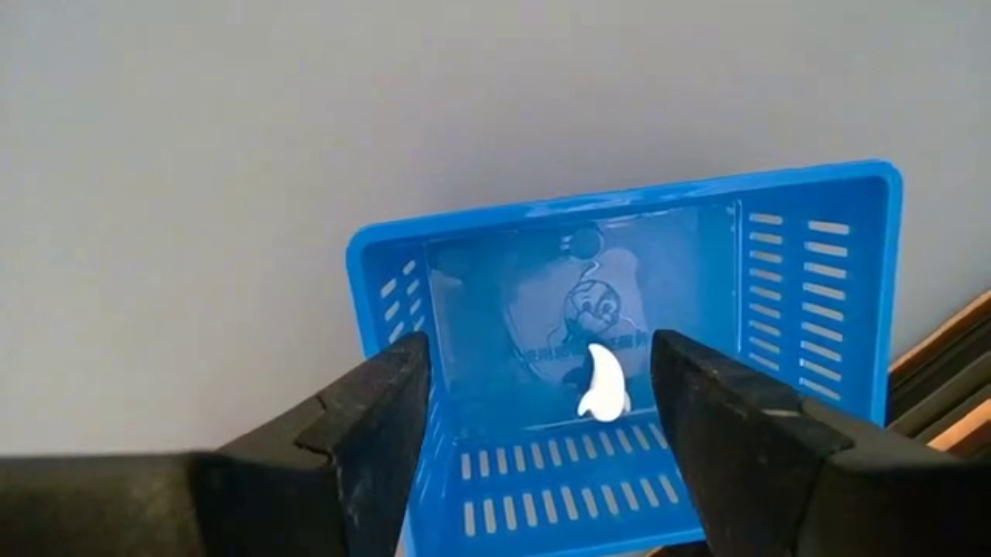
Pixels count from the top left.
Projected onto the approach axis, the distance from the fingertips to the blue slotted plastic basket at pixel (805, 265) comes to 2.5in.
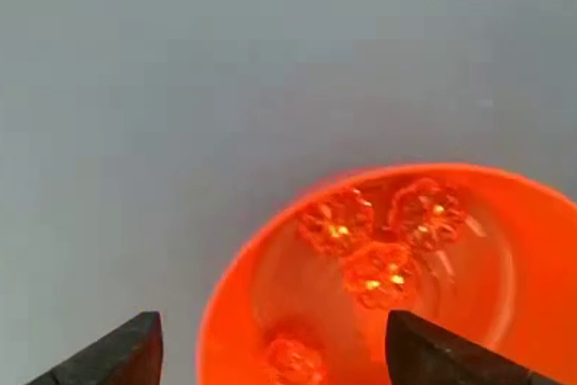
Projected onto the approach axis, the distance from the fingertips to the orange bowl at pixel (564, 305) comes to 1.2in.
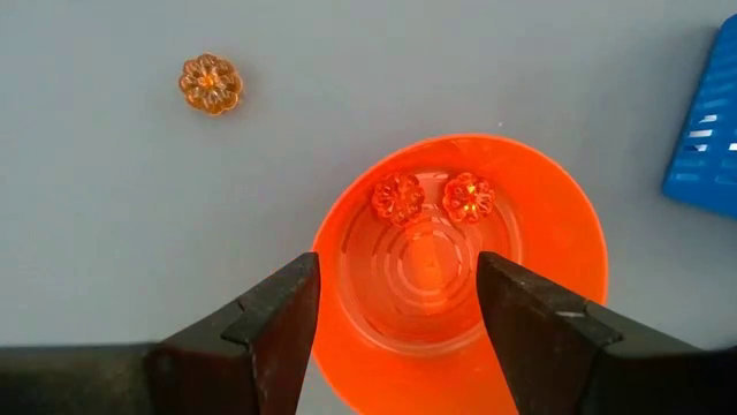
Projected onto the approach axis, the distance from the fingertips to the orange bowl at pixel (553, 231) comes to 1.9in.
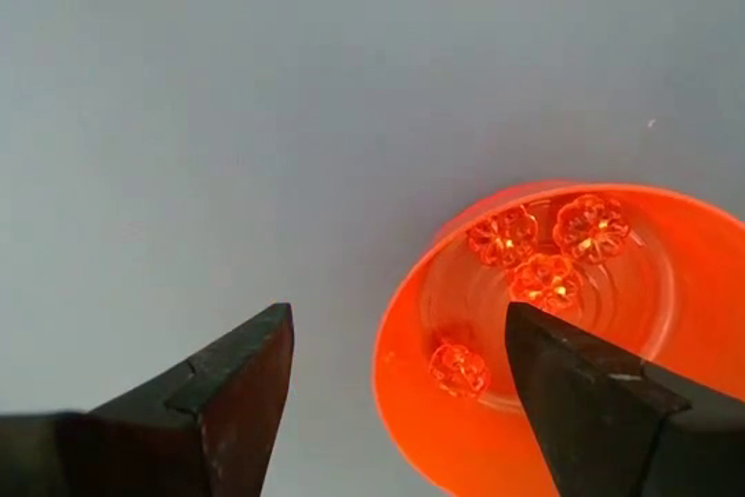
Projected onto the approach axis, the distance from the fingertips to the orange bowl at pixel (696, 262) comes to 1.4in.
